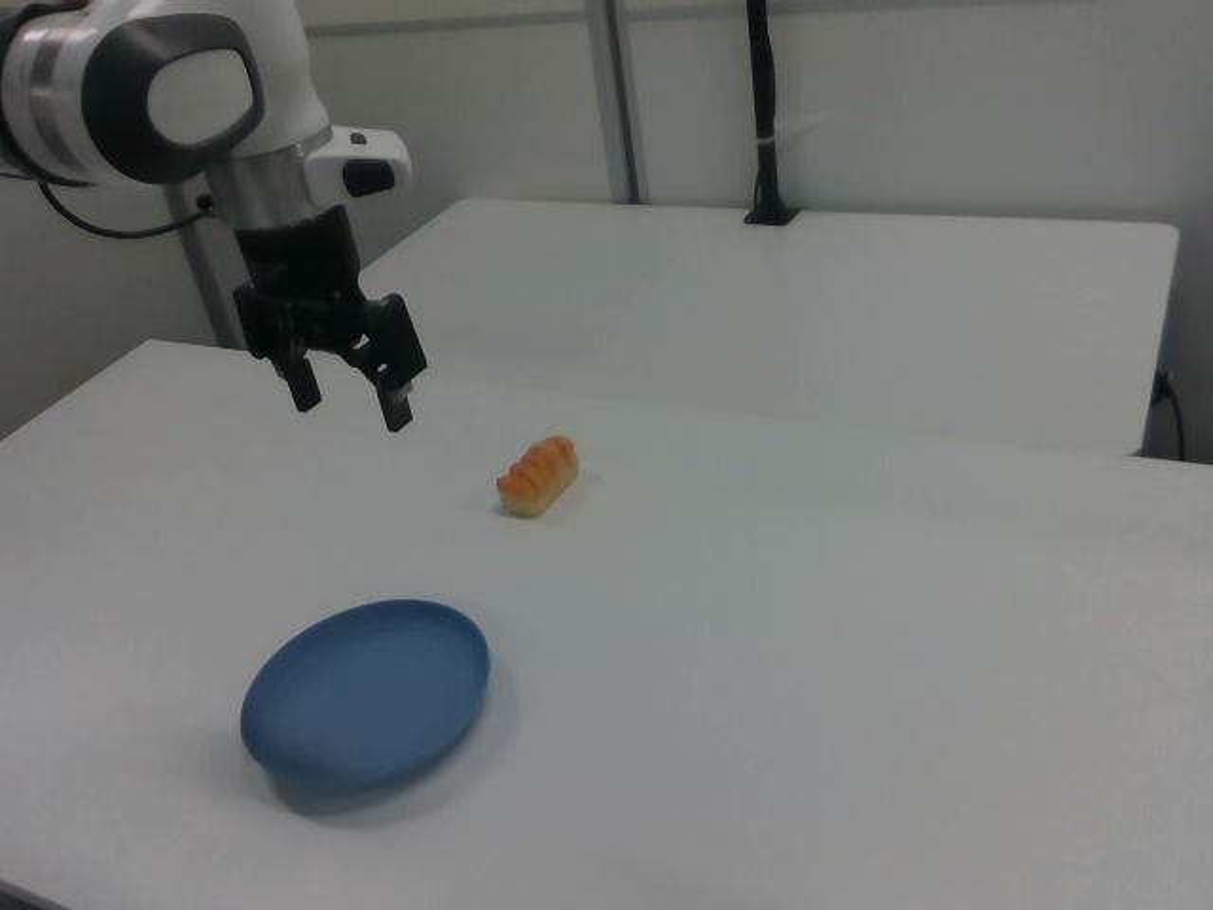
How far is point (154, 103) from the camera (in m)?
0.617
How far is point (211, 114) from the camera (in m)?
0.645
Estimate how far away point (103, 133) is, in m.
0.614
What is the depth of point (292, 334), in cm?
81.6
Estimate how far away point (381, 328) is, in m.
0.774
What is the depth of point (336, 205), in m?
0.786
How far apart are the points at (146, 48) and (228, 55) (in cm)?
4.8
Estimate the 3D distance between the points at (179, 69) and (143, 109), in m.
0.030
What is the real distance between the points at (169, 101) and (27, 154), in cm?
10.2
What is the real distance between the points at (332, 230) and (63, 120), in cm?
18.4
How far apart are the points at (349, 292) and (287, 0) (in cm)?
18.8
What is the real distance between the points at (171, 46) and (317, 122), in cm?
12.1
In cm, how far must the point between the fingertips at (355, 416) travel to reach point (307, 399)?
4.5
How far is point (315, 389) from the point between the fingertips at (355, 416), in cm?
4.6
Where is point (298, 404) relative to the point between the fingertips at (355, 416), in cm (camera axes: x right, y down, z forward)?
-4.5, -0.9, 1.0
